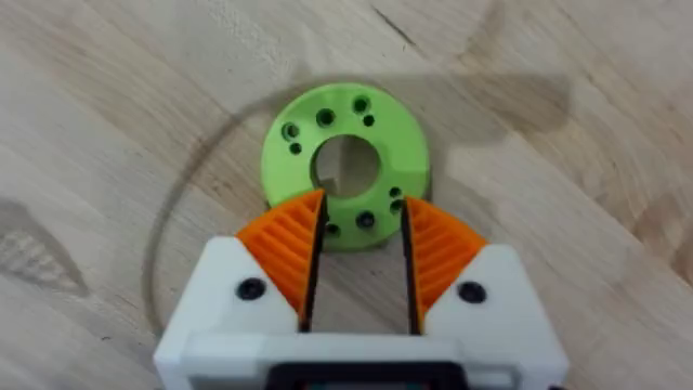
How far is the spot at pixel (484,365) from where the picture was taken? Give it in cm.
About 11 cm.

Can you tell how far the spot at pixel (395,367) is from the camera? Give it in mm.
Estimated at 104 mm.

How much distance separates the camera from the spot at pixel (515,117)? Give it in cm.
I'd estimate 22 cm.

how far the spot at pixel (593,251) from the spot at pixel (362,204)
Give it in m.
Roughly 0.15 m.

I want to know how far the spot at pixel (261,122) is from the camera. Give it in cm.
I'd say 22 cm.

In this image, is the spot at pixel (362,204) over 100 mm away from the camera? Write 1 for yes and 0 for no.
1

